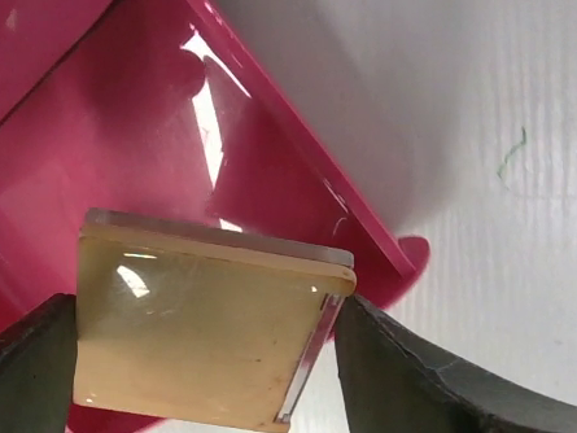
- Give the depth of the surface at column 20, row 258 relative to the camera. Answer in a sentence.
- From where the picture was taken, the surface at column 20, row 258 is about 244 millimetres away.
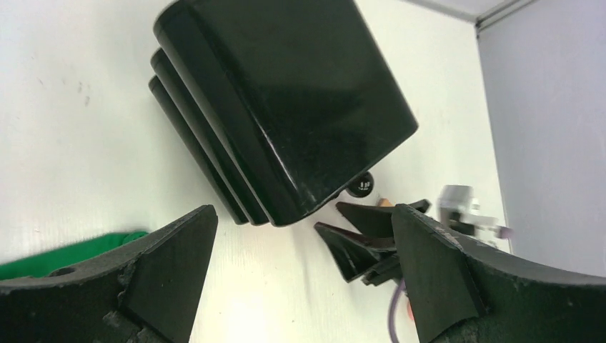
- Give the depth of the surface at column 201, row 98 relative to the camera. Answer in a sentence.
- From where the picture was taken, the surface at column 201, row 98 is about 249 millimetres away.
